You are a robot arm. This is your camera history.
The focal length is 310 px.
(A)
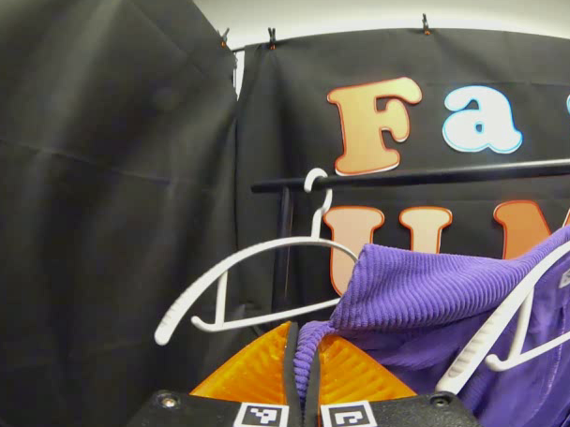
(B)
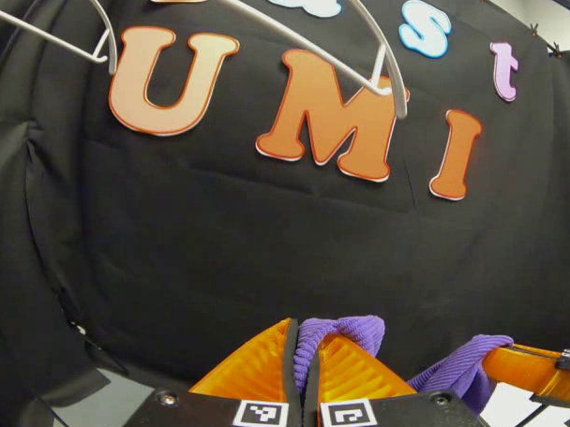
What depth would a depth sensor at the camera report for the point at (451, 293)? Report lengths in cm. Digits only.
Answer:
75.8
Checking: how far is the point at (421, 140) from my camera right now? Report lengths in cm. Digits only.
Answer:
70.5
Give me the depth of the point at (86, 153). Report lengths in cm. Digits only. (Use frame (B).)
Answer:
63.7
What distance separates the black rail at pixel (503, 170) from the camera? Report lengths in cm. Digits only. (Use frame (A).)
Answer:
21.4
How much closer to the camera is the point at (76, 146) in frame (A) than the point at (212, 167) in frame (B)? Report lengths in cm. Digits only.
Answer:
29.5
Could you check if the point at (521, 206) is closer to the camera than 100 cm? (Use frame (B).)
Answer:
yes
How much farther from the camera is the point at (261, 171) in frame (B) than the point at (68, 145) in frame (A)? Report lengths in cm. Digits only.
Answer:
32.5
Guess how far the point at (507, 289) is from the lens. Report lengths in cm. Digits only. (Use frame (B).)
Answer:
70.0
